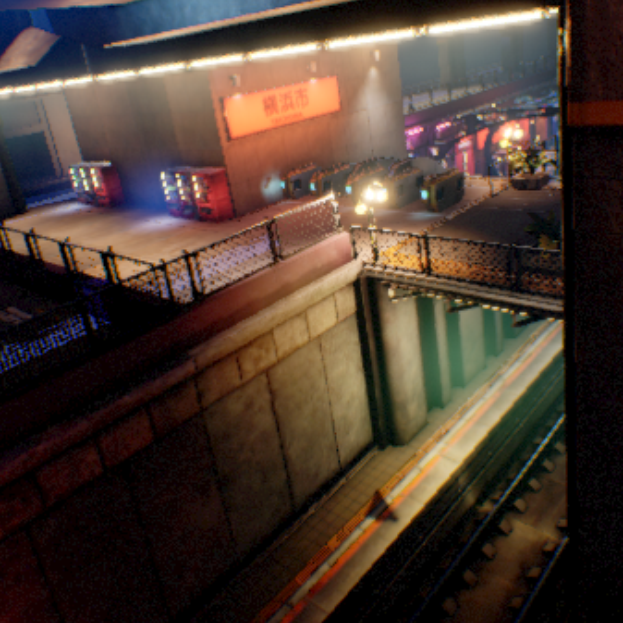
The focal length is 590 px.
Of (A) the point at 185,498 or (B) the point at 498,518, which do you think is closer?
(A) the point at 185,498

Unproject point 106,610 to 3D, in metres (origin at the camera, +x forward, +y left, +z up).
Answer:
(13.42, 4.22, -6.13)

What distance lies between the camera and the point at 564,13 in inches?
287

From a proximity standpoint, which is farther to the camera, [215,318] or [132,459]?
[215,318]

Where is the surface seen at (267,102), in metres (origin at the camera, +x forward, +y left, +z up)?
(23.65, 1.78, 8.70)

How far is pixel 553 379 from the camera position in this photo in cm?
2261

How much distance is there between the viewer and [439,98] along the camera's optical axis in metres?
52.1

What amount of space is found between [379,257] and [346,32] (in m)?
7.72

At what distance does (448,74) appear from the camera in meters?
57.3

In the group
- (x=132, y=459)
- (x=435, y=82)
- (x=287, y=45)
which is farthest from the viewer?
(x=435, y=82)

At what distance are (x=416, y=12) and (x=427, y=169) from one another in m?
16.4

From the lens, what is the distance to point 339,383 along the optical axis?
58.1 feet

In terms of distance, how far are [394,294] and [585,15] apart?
10953 millimetres

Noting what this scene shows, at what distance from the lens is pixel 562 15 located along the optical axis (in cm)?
801

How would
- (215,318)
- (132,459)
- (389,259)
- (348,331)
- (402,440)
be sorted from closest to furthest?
1. (132,459)
2. (215,318)
3. (389,259)
4. (348,331)
5. (402,440)

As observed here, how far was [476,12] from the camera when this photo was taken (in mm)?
8847

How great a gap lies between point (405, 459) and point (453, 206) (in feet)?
29.1

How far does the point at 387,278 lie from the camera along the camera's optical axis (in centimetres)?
1651

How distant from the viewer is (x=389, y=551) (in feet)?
53.1

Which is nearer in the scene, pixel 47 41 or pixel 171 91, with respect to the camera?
pixel 47 41

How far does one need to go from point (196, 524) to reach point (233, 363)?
383 cm

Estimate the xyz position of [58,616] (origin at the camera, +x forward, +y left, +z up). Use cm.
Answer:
(1262, 489, -584)

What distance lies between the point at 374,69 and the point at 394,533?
21532 mm
